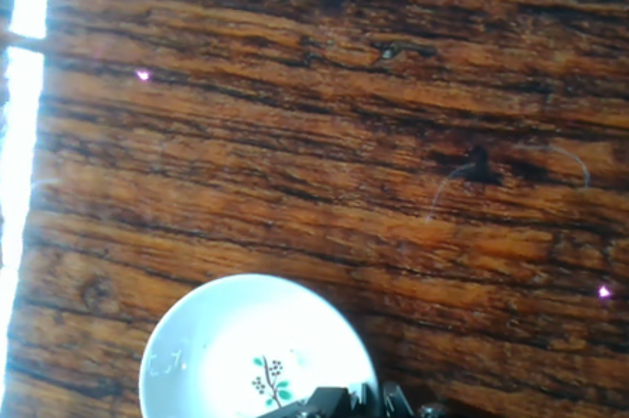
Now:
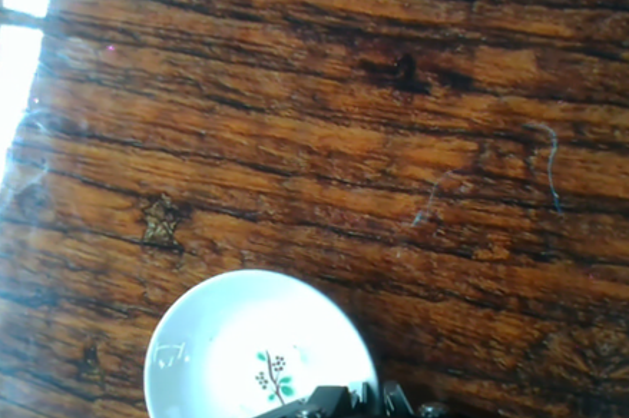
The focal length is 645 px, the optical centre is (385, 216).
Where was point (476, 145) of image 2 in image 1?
[550, 235]
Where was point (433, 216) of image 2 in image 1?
[506, 306]
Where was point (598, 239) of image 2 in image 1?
out of view
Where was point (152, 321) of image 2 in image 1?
hidden
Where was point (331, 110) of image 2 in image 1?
[401, 201]
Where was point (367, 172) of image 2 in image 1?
[437, 262]
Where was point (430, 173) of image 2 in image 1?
[503, 264]
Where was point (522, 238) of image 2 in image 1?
[599, 328]
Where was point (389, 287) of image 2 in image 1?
[461, 376]
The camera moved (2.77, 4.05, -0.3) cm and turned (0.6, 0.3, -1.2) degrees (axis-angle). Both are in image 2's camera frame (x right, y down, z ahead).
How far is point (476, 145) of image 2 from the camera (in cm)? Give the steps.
In image 1: (550, 235)
Lens distortion: small
With the camera's turn undone = (550, 235) rotated by (-0.6, -0.3, 1.2) degrees = (546, 245)
Disparity in y = 245 - 145 = 100 px
Pixels from centre = 245 - 216 = 29 px
Depth = (focal length * move down - pixels from centre * move ahead) / disparity = (645 * 4.05 - 29 * (-0.3)) / 100 = (2612.25 - (-8.7)) / 100 = 2620.95 / 100 = 26.2 cm
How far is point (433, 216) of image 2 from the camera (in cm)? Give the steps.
In image 1: (506, 306)
Lens distortion: small
With the camera's turn undone = (506, 306) rotated by (-0.6, -0.3, 1.2) degrees = (501, 315)
Disparity in y = 315 - 216 = 99 px
Pixels from centre = 315 - 216 = 99 px
Depth = (focal length * move down - pixels from centre * move ahead) / disparity = (645 * 4.05 - 99 * (-0.3)) / 99 = (2612.25 - (-29.7)) / 99 = 2641.95 / 99 = 26.7 cm
